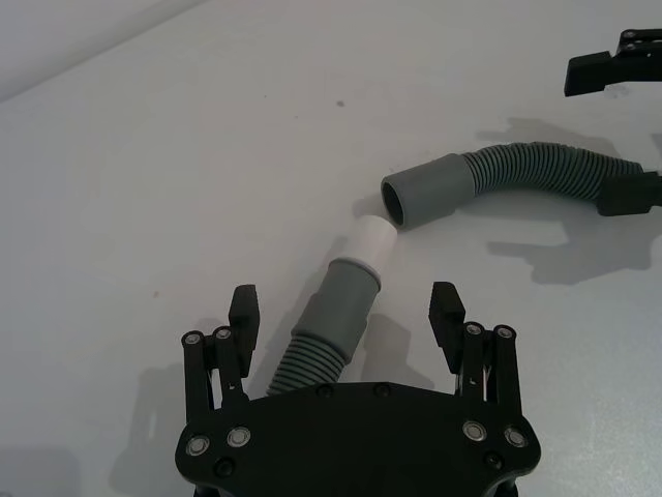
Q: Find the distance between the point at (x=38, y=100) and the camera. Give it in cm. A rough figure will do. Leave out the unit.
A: 28
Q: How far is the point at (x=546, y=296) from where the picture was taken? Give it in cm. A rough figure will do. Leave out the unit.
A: 21
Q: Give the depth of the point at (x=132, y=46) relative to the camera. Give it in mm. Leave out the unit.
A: 310
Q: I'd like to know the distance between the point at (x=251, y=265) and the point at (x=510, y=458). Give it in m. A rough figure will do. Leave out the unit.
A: 0.15
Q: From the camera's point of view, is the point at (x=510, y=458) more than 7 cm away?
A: Yes.
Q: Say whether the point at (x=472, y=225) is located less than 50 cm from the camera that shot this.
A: Yes.
